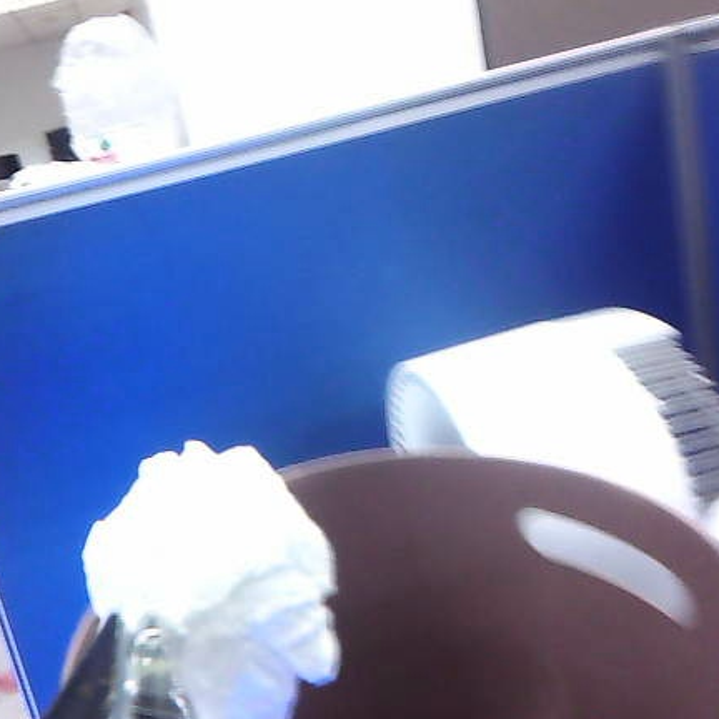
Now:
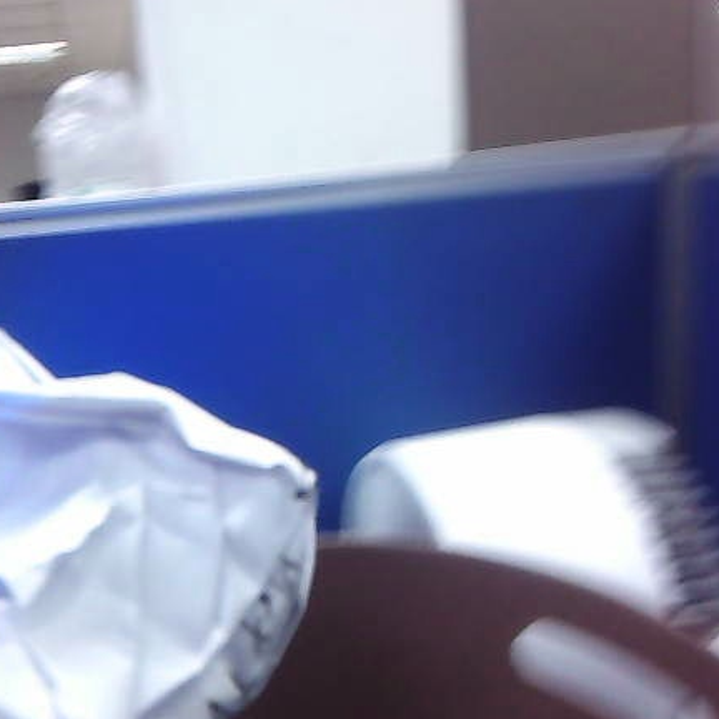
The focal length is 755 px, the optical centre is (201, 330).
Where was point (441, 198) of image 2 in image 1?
[443, 120]
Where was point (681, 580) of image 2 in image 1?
[689, 459]
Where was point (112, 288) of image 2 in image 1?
[142, 256]
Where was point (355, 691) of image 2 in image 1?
[390, 591]
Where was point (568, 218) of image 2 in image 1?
[572, 118]
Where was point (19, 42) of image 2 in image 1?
out of view
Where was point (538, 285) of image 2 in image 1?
[549, 188]
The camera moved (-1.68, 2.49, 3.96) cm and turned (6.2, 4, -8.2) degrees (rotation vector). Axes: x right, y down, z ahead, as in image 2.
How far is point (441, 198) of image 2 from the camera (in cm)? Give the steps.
Same point in image 1: (443, 120)
Lens distortion: small
Corrected for the turn = (443, 120) rotated by (-6.2, -4, 8.2) degrees = (402, 240)
Parallax in y = 240 - 198 = 42 px
Pixels from centre = 240 - 330 = -90 px
Depth = (focal length · move down - pixels from centre · move ahead) / parallax = (755 · 2.49 - (-90) · 3.96) / 42 = (1879.95 - (-356.4)) / 42 = 2236.35 / 42 = 53.2 cm
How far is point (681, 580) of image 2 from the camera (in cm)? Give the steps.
Same point in image 1: (689, 459)
Lens distortion: small
Corrected for the turn = (689, 459) rotated by (-6.2, -4, 8.2) degrees = (602, 602)
Parallax in x = 602 - 681 = -79 px
Pixels from centre = 602 - 201 = 401 px
Depth = (focal length · move right - pixels from centre · move ahead) / parallax = (755 · (-1.68) - 401 · 3.96) / (-79) = (-1268.4 - 1587.96) / (-79) = -2856.36 / (-79) = 36.2 cm
